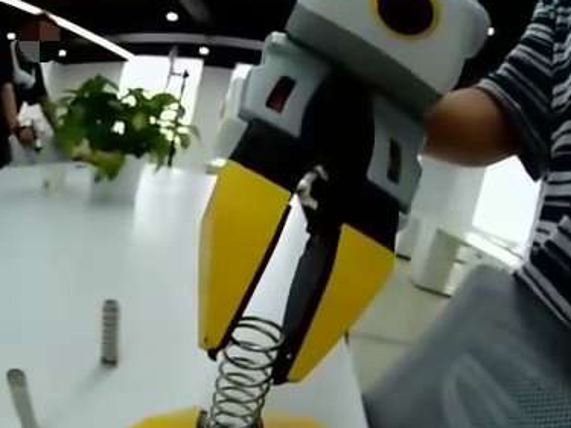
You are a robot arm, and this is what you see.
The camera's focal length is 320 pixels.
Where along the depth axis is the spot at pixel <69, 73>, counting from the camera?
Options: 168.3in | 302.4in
168.3in
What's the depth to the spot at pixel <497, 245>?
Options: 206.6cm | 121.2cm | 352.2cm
352.2cm
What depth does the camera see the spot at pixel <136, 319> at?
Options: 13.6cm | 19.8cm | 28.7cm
28.7cm
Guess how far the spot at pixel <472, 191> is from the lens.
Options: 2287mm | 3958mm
3958mm
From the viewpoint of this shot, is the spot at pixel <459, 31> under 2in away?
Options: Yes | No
No
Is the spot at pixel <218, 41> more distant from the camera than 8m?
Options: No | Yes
No
